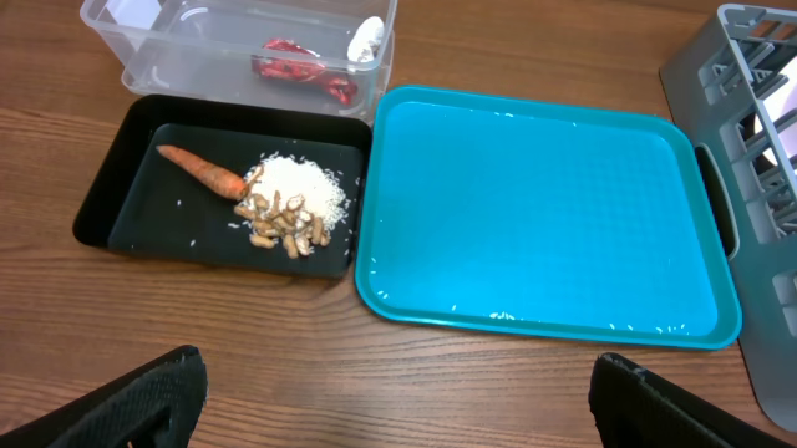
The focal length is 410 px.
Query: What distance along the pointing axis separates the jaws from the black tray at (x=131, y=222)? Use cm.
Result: 30.6 centimetres
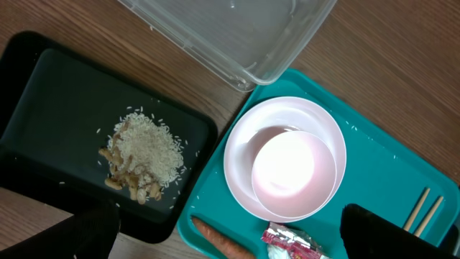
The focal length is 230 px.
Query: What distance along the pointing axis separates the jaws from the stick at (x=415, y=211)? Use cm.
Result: 22.3 centimetres
